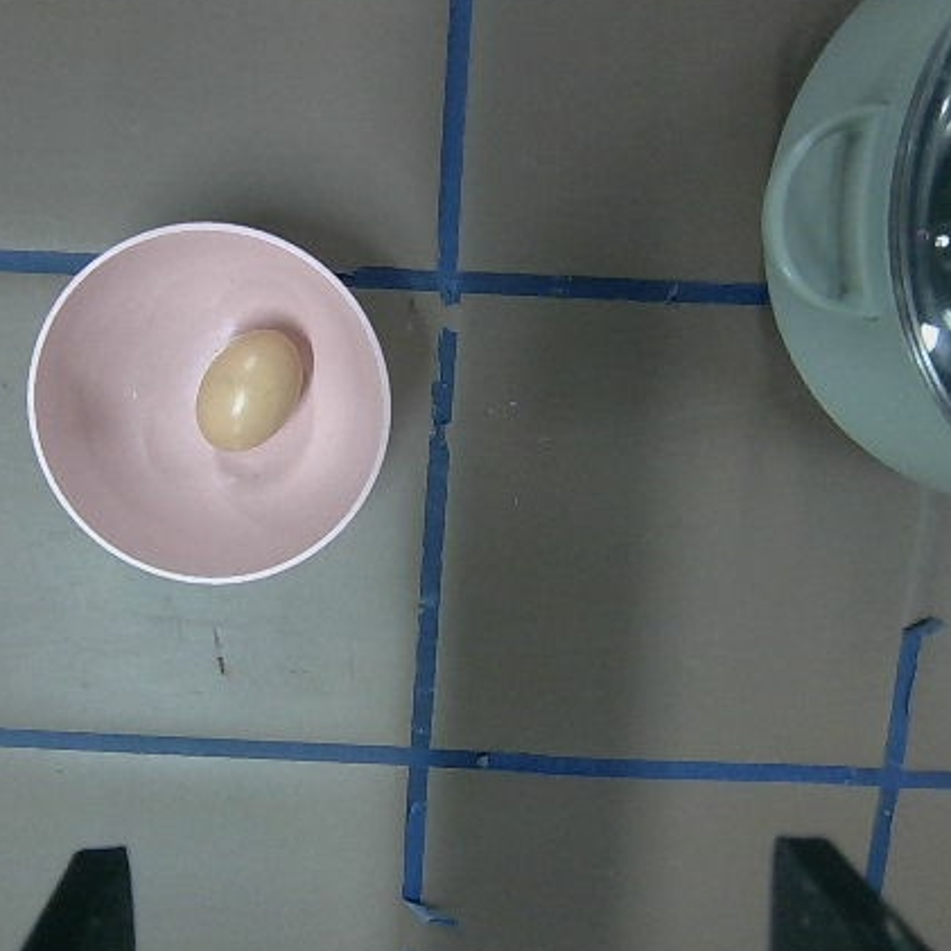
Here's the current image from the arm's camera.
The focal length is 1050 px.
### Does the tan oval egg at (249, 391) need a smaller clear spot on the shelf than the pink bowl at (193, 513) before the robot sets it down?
yes

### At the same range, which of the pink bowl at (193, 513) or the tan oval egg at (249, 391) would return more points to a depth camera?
the pink bowl

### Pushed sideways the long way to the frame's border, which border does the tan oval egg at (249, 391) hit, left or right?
right

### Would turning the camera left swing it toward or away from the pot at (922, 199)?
away from

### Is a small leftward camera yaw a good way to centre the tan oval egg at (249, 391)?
yes

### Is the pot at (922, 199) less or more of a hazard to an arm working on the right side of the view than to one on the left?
more

